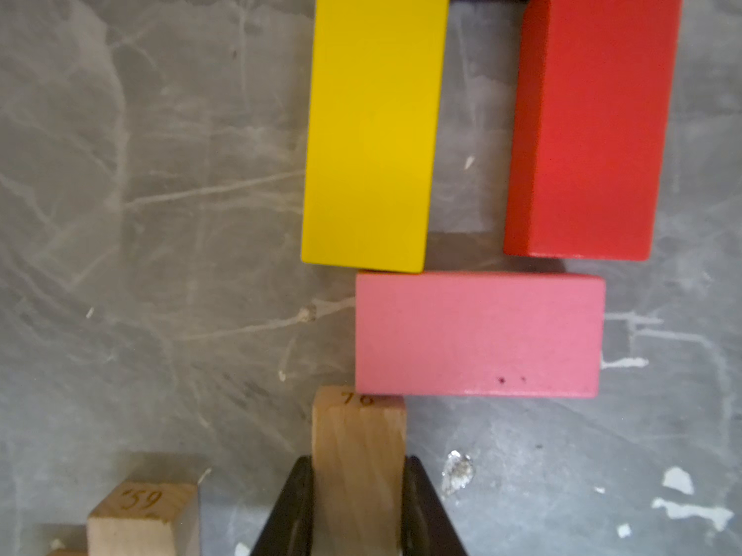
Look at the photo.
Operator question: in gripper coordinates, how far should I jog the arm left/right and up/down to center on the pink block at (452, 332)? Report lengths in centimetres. right by 2.5 cm, then up by 4.2 cm
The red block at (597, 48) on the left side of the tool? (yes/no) no
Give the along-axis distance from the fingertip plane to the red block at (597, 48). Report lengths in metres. 0.027 m
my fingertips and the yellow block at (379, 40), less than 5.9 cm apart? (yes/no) no
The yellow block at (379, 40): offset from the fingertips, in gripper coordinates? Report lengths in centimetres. right by 0.6 cm, then up by 10.1 cm, then forward by 2.8 cm
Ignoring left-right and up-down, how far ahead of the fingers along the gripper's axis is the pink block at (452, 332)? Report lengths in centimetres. 0.6 cm
